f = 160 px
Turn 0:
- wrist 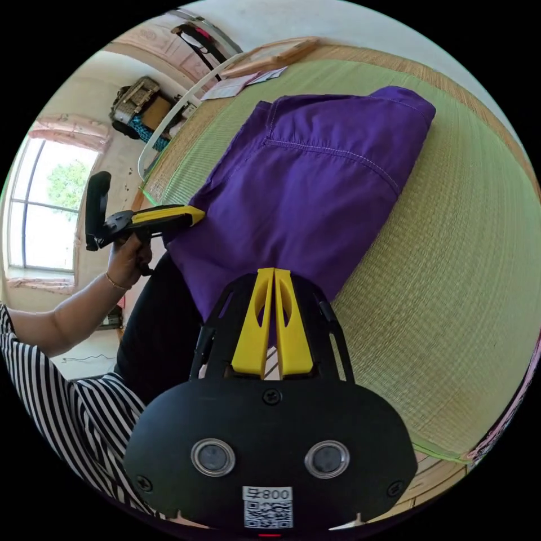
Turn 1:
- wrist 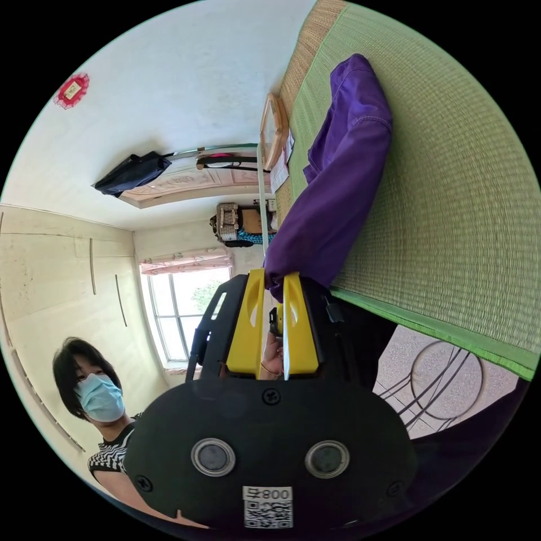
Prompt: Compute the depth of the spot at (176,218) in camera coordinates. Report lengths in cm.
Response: approx. 294.6 cm

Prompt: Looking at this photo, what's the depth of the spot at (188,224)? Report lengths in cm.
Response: approx. 327.6 cm

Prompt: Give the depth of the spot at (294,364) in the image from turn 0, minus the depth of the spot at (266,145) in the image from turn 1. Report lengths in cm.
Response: -81.7 cm

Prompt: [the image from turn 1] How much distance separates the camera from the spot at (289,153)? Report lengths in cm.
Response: approx. 66.6 cm

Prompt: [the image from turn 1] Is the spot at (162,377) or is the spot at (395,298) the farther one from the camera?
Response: the spot at (162,377)

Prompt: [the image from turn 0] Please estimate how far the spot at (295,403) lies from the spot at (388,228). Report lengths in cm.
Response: approx. 25.1 cm

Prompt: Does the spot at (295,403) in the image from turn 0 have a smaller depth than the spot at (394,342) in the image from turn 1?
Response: yes

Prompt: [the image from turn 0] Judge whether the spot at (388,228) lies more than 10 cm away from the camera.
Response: yes

